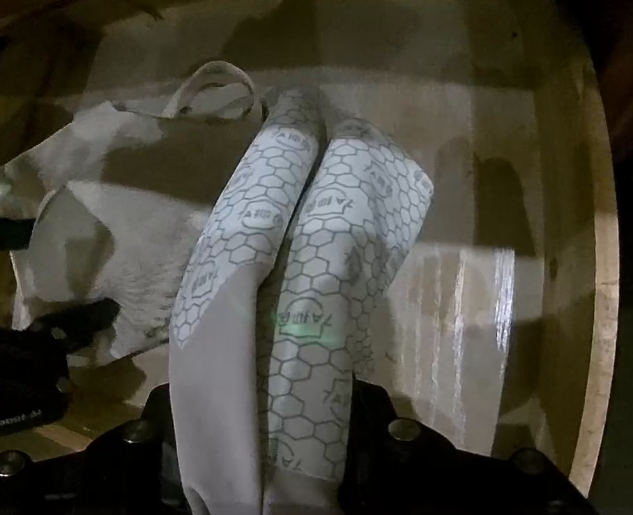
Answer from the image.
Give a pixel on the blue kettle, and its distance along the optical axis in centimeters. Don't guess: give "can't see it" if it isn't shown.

can't see it

